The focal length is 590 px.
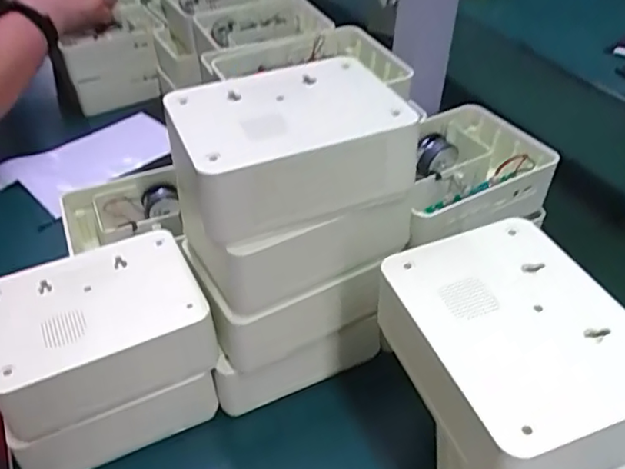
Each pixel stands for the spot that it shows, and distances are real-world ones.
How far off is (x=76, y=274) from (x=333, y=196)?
0.632 feet

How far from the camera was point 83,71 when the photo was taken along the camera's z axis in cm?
74.4

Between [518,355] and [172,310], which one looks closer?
[518,355]

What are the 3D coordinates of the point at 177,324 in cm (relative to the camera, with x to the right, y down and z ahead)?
(-8.7, 5.8, 37.9)

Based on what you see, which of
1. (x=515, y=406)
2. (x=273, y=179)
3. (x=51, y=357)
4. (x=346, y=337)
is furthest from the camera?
(x=346, y=337)

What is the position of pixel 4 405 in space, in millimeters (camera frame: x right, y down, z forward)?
(-183, 102, 347)

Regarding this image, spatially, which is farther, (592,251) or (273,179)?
(592,251)

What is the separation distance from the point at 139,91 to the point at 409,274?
62.4 cm

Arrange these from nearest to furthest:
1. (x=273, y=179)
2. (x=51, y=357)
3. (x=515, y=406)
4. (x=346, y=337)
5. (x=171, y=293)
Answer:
1. (x=515, y=406)
2. (x=273, y=179)
3. (x=51, y=357)
4. (x=171, y=293)
5. (x=346, y=337)

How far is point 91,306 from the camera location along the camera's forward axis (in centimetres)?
39.7

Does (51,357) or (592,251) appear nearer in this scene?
(51,357)

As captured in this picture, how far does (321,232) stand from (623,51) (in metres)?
0.813

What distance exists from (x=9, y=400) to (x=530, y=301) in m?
0.303

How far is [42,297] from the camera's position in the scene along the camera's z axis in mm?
398

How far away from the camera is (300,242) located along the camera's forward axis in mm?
367

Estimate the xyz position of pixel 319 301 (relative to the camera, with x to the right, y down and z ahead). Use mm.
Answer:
(5, 47, 408)

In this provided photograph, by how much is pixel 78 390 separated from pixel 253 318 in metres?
0.117

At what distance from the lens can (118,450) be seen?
425mm

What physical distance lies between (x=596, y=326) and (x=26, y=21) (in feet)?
2.273

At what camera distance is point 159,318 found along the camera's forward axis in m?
0.381

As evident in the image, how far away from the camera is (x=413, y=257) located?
0.350 metres

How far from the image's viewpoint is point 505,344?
0.300 metres

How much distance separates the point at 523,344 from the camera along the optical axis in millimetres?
299
